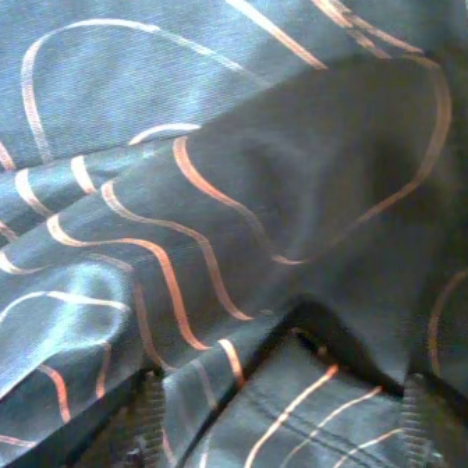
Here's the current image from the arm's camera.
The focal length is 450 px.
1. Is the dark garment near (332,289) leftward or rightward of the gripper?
right
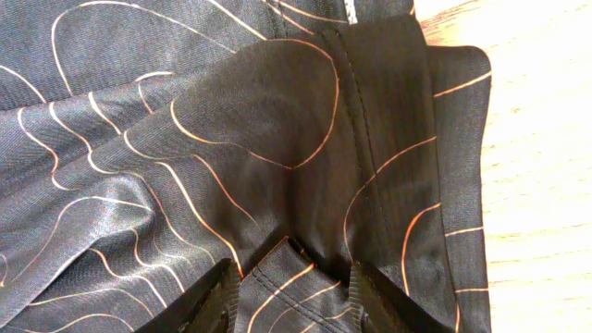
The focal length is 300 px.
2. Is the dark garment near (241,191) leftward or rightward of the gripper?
left
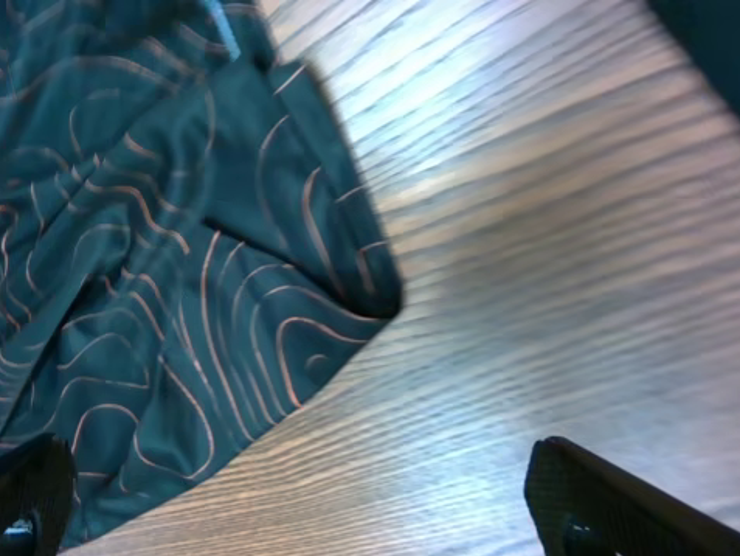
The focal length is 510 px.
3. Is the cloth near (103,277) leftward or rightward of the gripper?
left
